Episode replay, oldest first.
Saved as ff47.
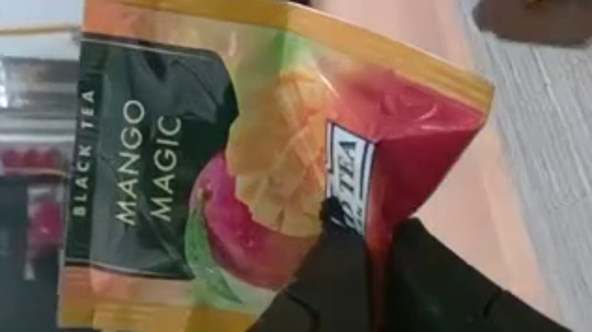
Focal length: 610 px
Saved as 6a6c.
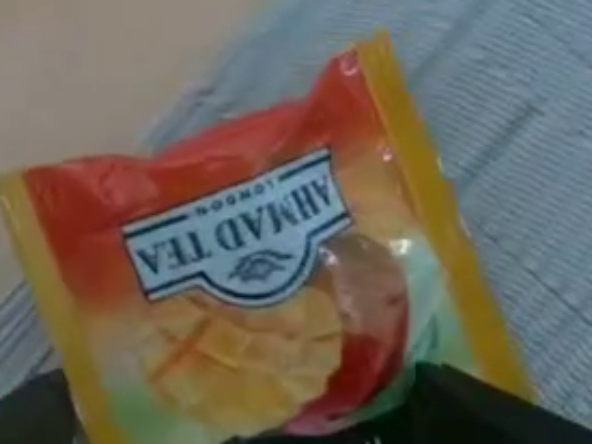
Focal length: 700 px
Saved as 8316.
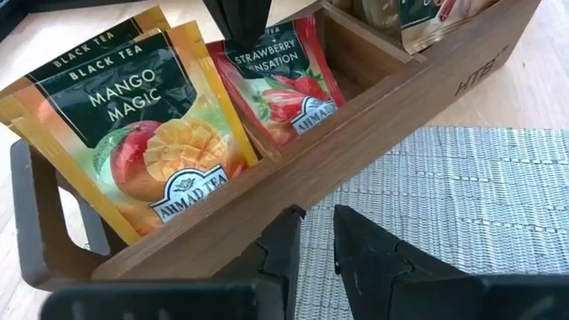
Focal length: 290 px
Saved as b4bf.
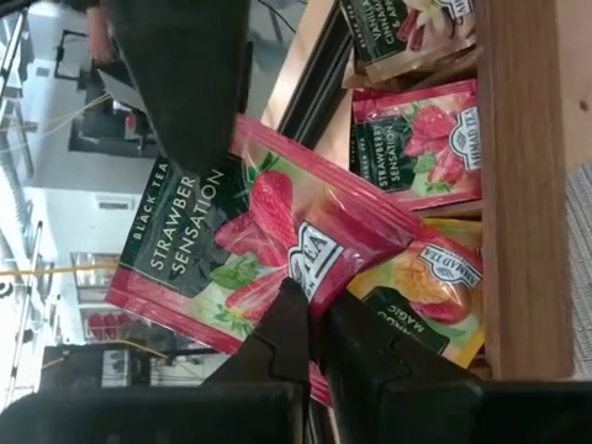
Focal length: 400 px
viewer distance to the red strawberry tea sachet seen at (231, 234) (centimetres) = 11.1
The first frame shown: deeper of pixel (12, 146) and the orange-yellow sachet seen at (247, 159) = pixel (12, 146)
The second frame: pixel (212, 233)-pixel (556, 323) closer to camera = pixel (212, 233)
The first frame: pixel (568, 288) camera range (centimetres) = 27.7
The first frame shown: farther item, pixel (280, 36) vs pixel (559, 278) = pixel (559, 278)
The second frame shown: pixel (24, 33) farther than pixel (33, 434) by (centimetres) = 2.5
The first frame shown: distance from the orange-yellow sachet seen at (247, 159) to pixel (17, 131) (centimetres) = 417.0
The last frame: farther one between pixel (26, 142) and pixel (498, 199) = pixel (26, 142)
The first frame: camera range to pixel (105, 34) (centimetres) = 11.8
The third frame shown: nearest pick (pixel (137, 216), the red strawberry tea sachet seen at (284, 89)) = pixel (137, 216)
